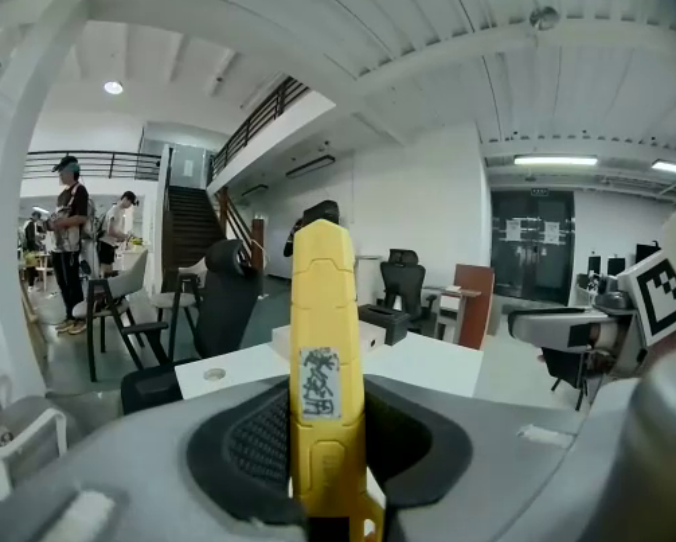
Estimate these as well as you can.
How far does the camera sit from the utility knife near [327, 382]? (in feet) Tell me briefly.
0.3 feet.
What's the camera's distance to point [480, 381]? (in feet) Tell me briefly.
About 5.2 feet from the camera.
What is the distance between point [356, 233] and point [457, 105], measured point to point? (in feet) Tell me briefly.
Close to 7.5 feet.
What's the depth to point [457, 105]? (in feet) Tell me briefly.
Its depth is about 6.0 feet.
